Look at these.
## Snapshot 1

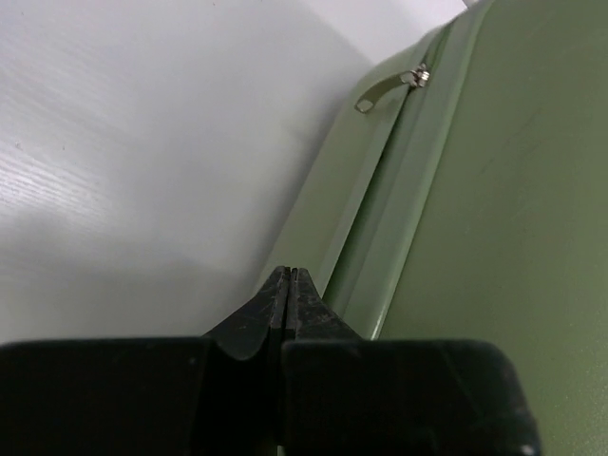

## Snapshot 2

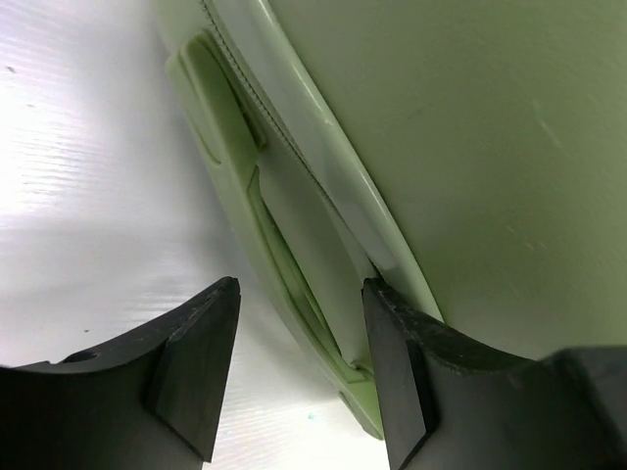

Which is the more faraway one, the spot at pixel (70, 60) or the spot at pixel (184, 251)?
The spot at pixel (184, 251).

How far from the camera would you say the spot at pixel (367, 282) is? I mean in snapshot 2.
About 13.3 cm.

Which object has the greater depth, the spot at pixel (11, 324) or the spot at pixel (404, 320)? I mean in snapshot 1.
The spot at pixel (11, 324).

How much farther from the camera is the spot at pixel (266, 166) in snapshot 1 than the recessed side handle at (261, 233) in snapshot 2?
10.7 cm.

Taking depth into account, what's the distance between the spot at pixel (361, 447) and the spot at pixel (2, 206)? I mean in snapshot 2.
About 29.7 cm.

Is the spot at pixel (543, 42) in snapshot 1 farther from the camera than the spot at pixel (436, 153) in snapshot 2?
Yes.

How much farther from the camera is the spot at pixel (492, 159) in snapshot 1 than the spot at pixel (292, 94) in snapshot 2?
4.8 cm.

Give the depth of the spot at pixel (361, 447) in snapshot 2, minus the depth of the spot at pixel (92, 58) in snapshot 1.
11.4 cm.

